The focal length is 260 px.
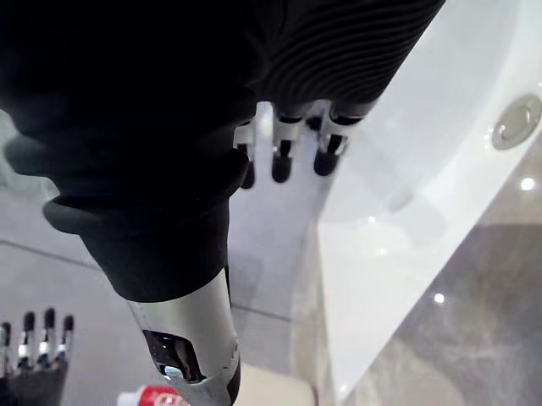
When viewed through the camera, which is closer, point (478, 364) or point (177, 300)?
point (177, 300)

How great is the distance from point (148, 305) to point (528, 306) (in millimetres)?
189

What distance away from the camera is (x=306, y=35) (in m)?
0.061

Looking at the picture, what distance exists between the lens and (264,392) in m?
0.260

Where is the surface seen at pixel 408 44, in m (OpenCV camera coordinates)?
(0.039, -0.046, 0.069)

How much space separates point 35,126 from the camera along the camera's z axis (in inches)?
1.76

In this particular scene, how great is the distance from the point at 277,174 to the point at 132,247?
126mm

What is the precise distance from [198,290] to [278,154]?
107 mm

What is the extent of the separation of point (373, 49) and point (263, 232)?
1.836 feet

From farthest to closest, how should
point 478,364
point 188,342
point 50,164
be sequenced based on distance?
point 478,364
point 188,342
point 50,164

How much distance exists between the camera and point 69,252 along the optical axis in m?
0.695

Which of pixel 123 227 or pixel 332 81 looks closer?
pixel 123 227

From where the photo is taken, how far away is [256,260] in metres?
0.656

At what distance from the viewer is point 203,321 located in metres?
0.071

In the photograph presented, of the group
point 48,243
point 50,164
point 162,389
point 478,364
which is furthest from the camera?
point 48,243

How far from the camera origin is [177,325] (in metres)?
0.068

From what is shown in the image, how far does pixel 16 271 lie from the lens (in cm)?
73.0

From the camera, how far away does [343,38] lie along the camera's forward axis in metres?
0.063

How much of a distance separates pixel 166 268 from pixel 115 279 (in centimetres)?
1.4

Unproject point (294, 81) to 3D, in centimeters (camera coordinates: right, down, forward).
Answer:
(0.9, -3.9, 7.6)

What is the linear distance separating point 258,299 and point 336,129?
646 mm

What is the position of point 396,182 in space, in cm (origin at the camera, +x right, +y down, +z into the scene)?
(19.9, -4.7, 38.8)

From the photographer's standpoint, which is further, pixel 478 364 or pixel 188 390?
pixel 478 364
